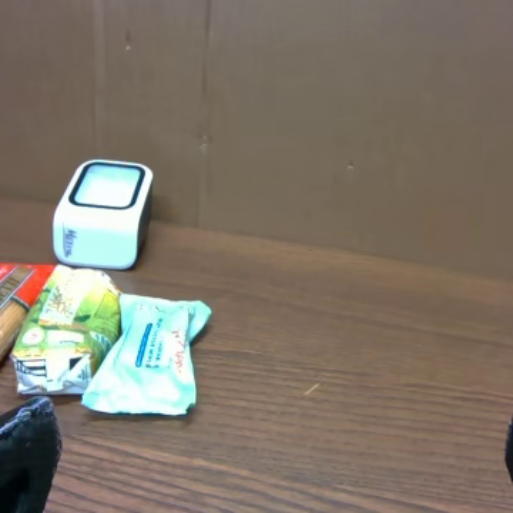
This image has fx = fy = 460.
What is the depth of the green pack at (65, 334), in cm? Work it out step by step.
Physical span ≈ 6.4 cm
Edge pixels: (29, 316), (106, 355)
Span in pixels = √((106 − 29)² + (355 − 316)²) = 86 px
Distance = focal length × physical span ÷ span in pixels = 460 × 6.4 ÷ 86 = 34.2 cm
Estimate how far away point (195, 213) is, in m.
0.646
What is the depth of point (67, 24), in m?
0.564
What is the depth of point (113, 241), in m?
0.495
